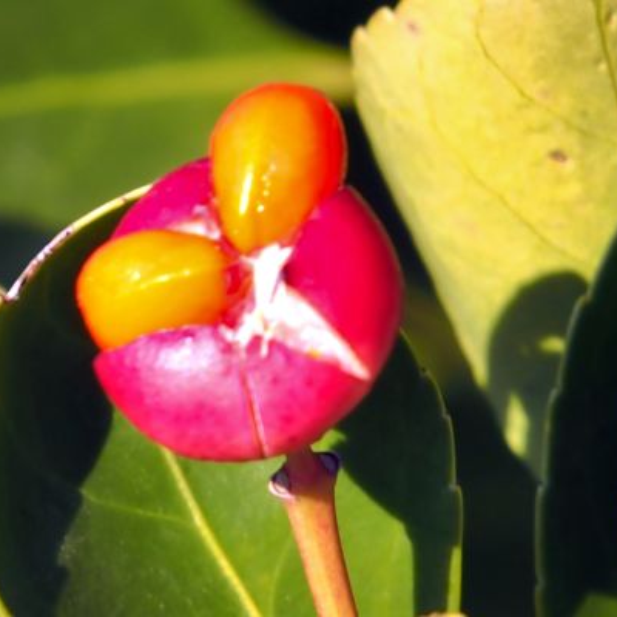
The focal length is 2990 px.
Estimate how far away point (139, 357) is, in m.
0.090
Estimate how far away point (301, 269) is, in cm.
8.9
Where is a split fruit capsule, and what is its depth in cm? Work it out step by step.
Pixel: (247, 290)
Endpoints: (185, 454), (316, 91)
Size in the image = √((316 − 185)² + (454 − 91)²) = 386 px
Physical size ≈ 1.2 cm
Distance = focal length × physical size / size in the image = 2990 × 1.2 / 386 = 9.3 cm
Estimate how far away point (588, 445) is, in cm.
10.6
